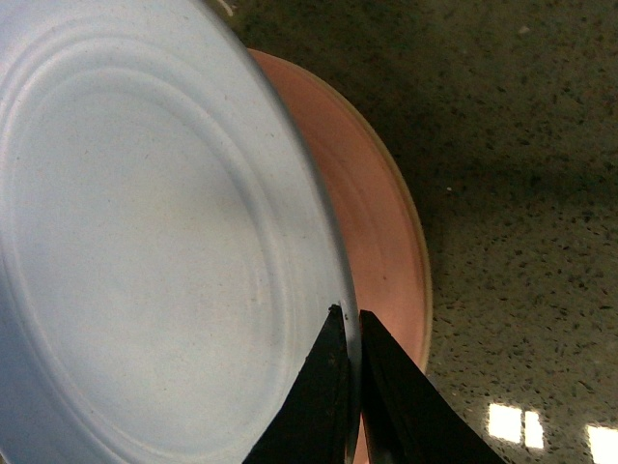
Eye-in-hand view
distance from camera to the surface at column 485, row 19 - 15 centimetres.
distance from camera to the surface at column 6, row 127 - 16 centimetres.
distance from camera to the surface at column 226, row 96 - 11 centimetres.
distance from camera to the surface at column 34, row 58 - 15 centimetres.
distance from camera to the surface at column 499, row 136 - 15 centimetres.
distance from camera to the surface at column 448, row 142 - 16 centimetres.
